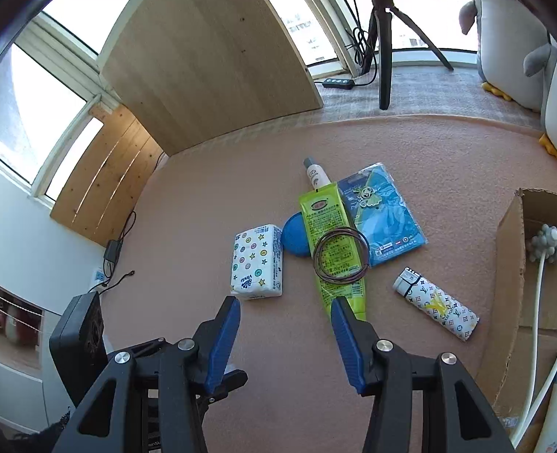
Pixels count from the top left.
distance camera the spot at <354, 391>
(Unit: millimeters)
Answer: 143
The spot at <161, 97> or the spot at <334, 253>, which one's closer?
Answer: spot at <334, 253>
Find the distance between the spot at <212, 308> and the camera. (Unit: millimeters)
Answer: 267
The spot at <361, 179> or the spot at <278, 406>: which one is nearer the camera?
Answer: spot at <278, 406>
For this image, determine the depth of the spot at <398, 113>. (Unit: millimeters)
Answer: 257
